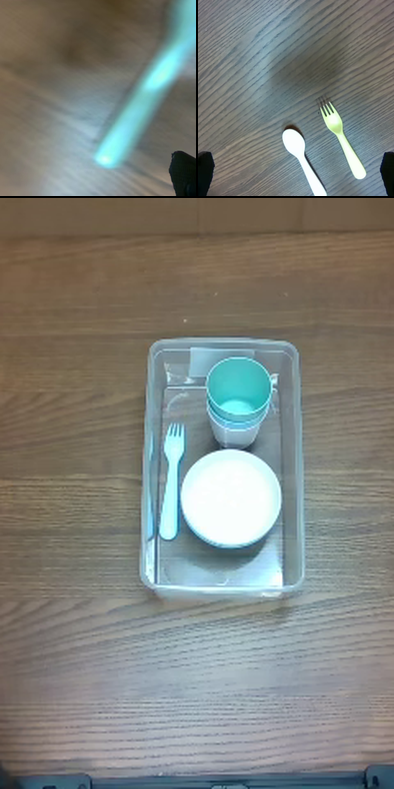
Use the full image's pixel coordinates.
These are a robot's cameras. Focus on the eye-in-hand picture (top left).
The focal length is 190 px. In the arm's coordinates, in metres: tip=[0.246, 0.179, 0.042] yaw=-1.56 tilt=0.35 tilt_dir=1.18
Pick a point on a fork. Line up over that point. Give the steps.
Fork: at (154, 82)
Where the gripper would land: (98, 114)
Gap right in the image ≈ 0.035 m
Gap up in the image ≈ 0.028 m
Image right, in the arm's axes = (cos(yaw), sin(yaw)) = (cos(-1.56), sin(-1.56)) = (0.011, -1.000)
Image up, in the arm's axes = (-sin(yaw), cos(yaw)) = (1.000, 0.011)
Move = gap right · image right + gap up · image up = 0.035 · (0.011, -1.000) + 0.028 · (1.000, 0.011) = (0.028, -0.035) m
Goal = tip + move = (0.246, 0.179) + (0.028, -0.035) = (0.274, 0.144) m
Length of the move = √(0.028² + (-0.035)²) = 0.045 m
Already lined up (within 0.02 m)? 0.045 ≥ 0.02, so no
